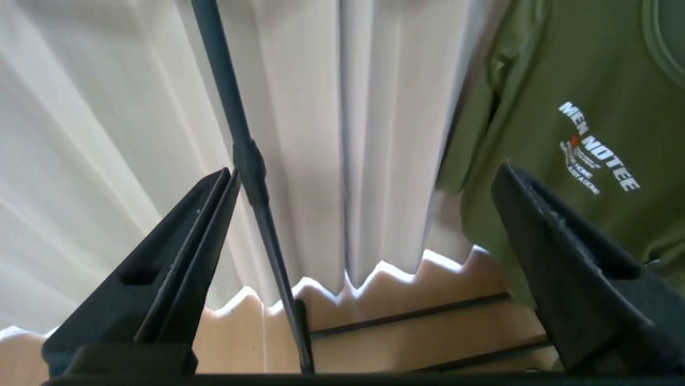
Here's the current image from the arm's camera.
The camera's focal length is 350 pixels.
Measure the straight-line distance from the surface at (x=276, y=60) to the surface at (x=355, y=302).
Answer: About 83.4 cm apart.
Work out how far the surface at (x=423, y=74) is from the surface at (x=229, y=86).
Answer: Around 41.1 cm, point to point.
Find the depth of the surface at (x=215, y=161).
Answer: About 66.9 cm from the camera.
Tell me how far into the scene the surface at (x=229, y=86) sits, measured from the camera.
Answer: The surface at (x=229, y=86) sits about 31.1 cm away.
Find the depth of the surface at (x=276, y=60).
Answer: Looks like 56.8 cm.
